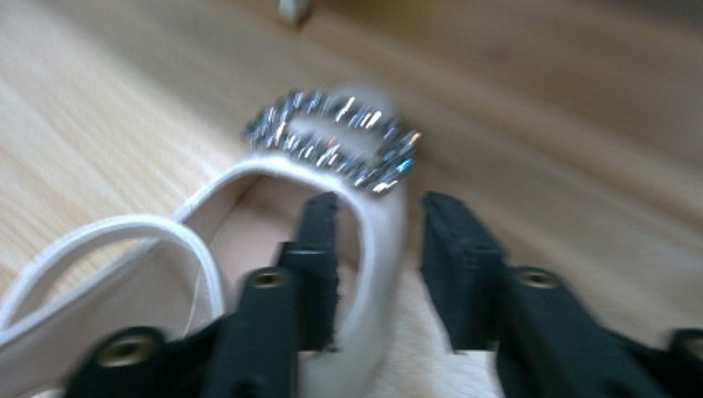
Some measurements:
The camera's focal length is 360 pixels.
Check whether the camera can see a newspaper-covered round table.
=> No.
Find a shoe. Give the pixel, then the depth in centimetres. Answer "skip" if you can't see it.
=> (249, 241), 15.3 centimetres
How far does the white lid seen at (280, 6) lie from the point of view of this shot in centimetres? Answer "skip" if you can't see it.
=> skip
what is distance of point (659, 73) to the camera
Measure in centimetres.
=> About 18.6 centimetres from the camera.
what is distance of point (589, 257) to the camera
Measure in centimetres.
=> I'd say 14.1 centimetres.
